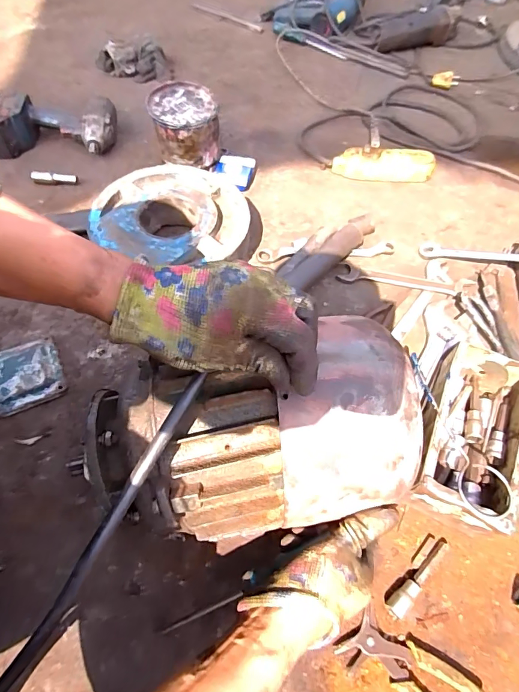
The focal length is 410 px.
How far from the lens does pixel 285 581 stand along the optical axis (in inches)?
12.19

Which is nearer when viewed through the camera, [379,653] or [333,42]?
[379,653]

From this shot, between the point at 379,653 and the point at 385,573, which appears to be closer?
the point at 379,653

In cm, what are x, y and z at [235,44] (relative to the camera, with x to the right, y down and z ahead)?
(-6.3, -78.1, 111.4)

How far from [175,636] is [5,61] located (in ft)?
4.327

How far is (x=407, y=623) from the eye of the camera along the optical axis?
41.4cm

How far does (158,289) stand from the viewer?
269 millimetres

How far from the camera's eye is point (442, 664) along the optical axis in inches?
15.19

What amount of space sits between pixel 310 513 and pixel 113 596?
0.797 ft

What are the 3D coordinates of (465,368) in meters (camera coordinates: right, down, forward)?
(0.275, 0.034, 0.538)

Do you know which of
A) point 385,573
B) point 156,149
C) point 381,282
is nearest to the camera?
point 385,573

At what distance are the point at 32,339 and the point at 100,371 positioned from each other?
113 millimetres

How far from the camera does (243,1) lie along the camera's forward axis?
4.097 feet

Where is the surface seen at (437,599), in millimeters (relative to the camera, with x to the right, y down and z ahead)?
(193, 277, 424)

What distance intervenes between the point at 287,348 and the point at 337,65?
3.417ft

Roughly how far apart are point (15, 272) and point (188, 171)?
50.9 centimetres

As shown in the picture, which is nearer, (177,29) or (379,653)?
(379,653)

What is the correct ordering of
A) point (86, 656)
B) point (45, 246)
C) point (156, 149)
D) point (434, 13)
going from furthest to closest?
point (434, 13) > point (156, 149) > point (86, 656) > point (45, 246)

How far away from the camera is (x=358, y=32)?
110.5 cm

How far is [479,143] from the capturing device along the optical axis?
0.835 m

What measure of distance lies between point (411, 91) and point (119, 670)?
1171mm

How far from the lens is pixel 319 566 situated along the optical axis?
31.1 centimetres

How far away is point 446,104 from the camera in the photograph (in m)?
0.944
